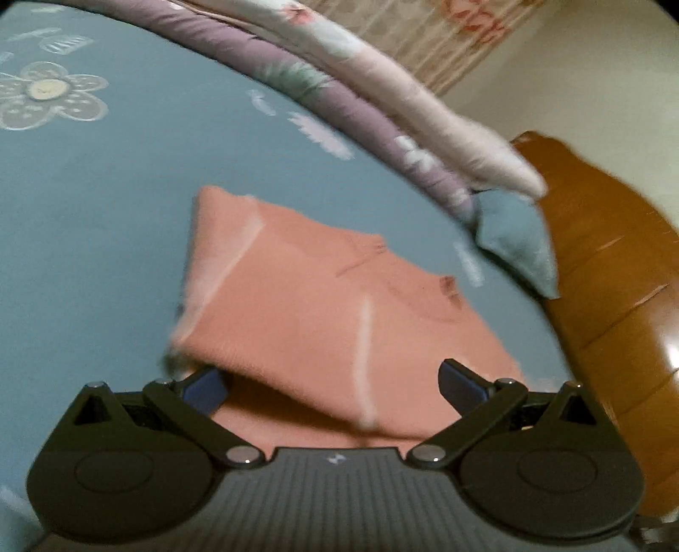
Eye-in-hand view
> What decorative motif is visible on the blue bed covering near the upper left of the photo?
A pale flower with rounded petals and a cream-coloured centre is visible there.
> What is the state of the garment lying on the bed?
Folded
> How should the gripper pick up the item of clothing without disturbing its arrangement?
It should grasp all the layers together gently and lift slowly while keeping the item level.
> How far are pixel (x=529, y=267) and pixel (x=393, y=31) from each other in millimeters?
1865 mm.
